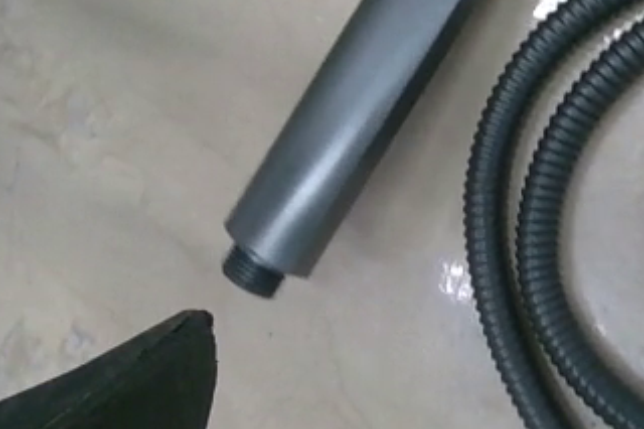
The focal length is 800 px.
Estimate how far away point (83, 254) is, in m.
0.36
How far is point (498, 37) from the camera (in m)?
0.26
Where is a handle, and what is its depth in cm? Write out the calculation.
Location: (397, 37)
Edges: (324, 62), (407, 112)
Size in the image = √((407 − 324)² + (112 − 62)²) = 97 px
Actual size ≈ 3.0 cm
Distance = focal length × actual size ÷ size in the image = 800 × 3.0 ÷ 97 = 24.7 cm
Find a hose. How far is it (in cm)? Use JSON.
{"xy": [532, 325], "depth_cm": 25.1}
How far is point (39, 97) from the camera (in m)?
0.37
